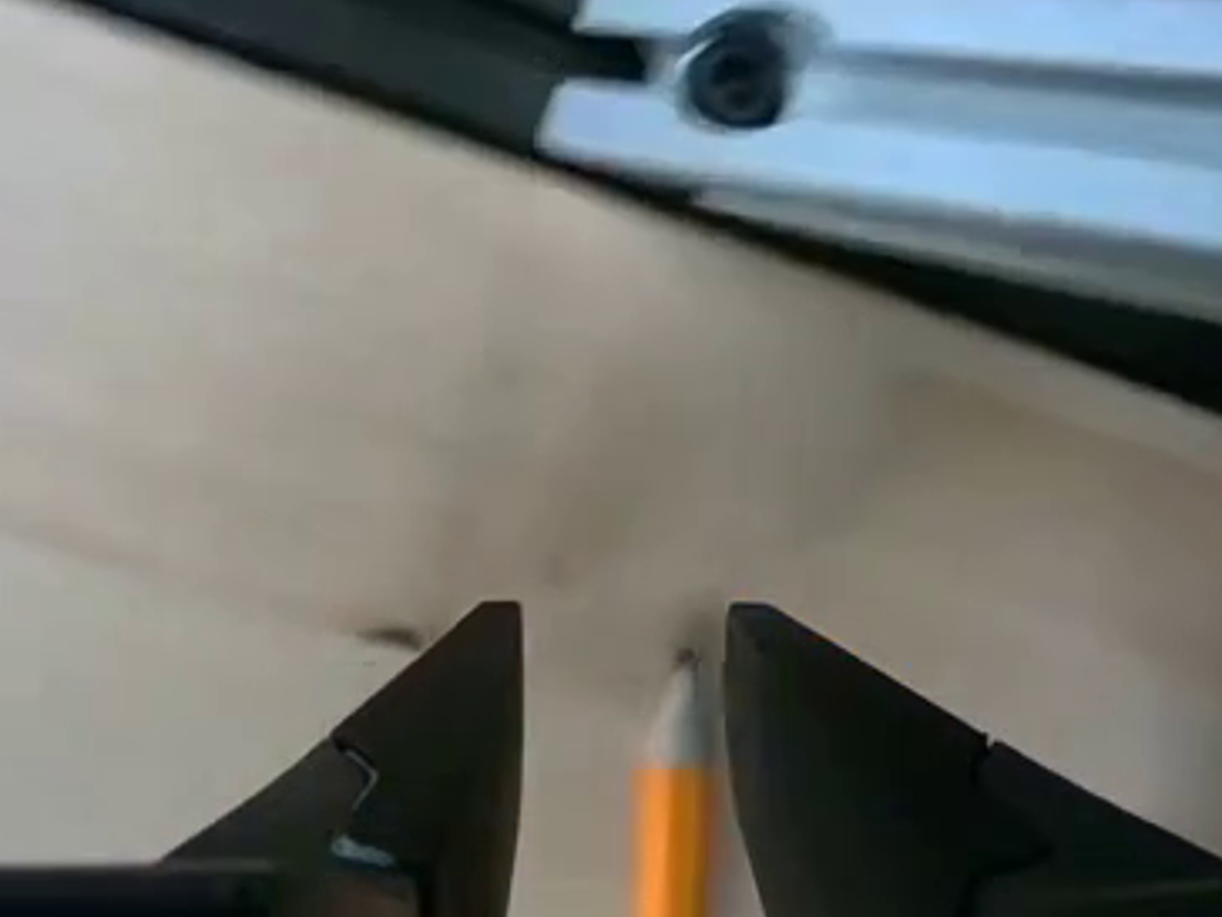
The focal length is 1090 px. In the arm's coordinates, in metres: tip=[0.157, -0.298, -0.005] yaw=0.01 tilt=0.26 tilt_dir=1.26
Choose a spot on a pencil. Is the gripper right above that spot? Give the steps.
Pencil: pixel (676, 760)
Spot straight below the gripper: (625, 627)
Offset right in the image ~ 0.006 m
Offset up in the image ~ -0.016 m
Image right, in the arm's axes = (cos(yaw), sin(yaw)) = (cos(0.01), sin(0.01)) = (1.000, 0.010)
Image up, in the arm's axes = (-sin(yaw), cos(yaw)) = (-0.010, 1.000)
Move = offset right * image right + offset up * image up = 0.006 * (1.000, 0.010) + (-0.016) * (-0.010, 1.000) = (0.006, -0.016) m
Target = tip + move = (0.157, -0.298) + (0.006, -0.016) = (0.163, -0.314) m
Distance to move = sqrt(0.006**2 + (-0.016)**2) = 0.017 m
Lined up (within 0.02 m)? 0.017 < 0.02, so yes
